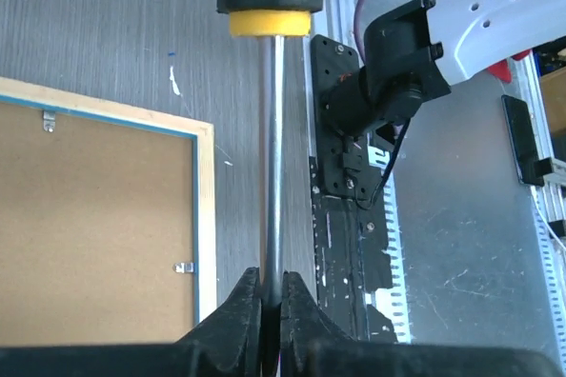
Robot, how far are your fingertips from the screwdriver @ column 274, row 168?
0.056m
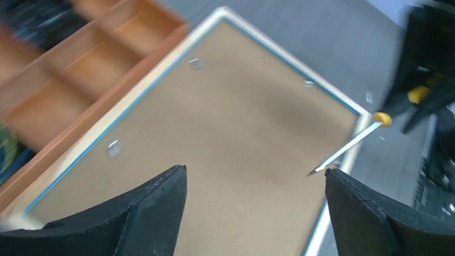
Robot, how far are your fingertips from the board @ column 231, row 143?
0.279m
